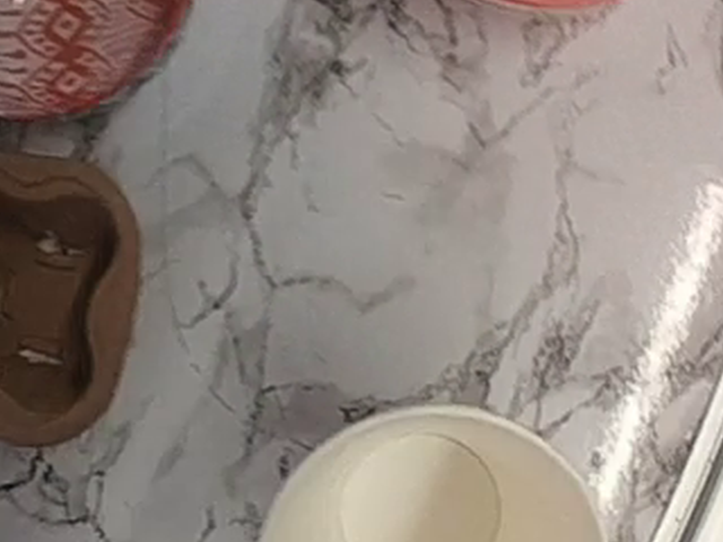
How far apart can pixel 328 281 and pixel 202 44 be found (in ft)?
0.38

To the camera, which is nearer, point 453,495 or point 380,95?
point 453,495

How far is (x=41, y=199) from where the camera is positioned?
262 millimetres

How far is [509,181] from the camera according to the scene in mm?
296

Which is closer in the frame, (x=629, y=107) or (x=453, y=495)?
(x=453, y=495)

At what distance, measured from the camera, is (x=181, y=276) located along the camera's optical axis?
29.8 centimetres

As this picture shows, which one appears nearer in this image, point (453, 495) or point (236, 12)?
point (453, 495)

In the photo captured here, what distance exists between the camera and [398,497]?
27.6cm

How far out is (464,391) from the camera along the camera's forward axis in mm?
287

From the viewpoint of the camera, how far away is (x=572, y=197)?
0.29m

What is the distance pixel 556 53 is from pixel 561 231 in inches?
2.98

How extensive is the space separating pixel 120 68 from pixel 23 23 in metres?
0.06

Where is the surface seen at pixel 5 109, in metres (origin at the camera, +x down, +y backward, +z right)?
(-0.060, -0.261, -0.133)

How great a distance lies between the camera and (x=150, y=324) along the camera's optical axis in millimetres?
296

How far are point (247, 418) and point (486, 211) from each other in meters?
0.12

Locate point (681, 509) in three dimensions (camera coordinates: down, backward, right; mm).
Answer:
(96, -278, 128)

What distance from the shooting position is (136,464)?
0.29 m

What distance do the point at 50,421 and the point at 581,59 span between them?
0.822ft

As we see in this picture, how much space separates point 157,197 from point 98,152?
3.4 cm

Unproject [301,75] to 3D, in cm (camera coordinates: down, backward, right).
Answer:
(-8.0, -30.6, -2.5)

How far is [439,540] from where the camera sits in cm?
27.4
